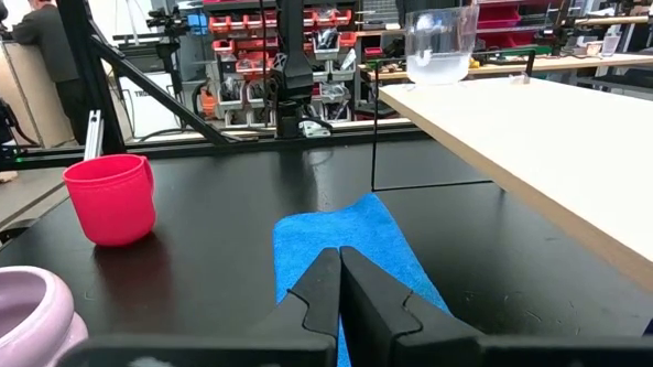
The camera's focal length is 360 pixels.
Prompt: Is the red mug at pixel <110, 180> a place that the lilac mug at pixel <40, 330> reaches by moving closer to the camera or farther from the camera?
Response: farther

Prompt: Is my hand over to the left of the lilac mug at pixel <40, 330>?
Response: no

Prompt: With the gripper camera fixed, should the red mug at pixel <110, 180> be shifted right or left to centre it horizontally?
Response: right

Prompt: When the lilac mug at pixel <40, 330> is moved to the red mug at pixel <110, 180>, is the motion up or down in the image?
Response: up

